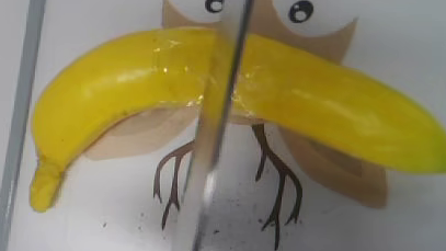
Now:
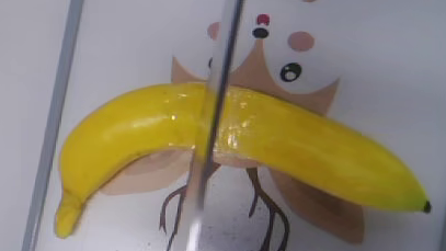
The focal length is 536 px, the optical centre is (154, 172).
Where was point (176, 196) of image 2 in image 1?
[172, 159]
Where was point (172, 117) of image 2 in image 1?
[164, 70]
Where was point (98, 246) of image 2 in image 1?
[83, 219]
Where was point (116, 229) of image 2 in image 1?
[103, 200]
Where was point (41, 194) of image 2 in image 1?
[15, 162]
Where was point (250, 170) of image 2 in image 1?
[256, 127]
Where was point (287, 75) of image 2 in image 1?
[297, 14]
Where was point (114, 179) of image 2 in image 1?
[99, 142]
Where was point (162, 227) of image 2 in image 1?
[157, 195]
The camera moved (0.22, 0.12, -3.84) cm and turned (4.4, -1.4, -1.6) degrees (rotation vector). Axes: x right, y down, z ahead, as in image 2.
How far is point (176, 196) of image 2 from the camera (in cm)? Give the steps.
In image 1: (172, 159)
Lens distortion: small
With the camera's turn undone = (172, 159) rotated by (-4.4, 1.4, 1.6) degrees = (185, 201)
Shift in x = 185 − 176 = 9 px, too small to triangulate
Depth ≈ 29.3 cm
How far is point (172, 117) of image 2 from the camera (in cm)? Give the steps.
In image 1: (164, 70)
Lens distortion: small
With the camera's turn undone = (164, 70) rotated by (-4.4, 1.4, 1.6) degrees = (179, 113)
Shift in x = 179 − 172 = 7 px, too small to triangulate
Depth ≈ 26.3 cm
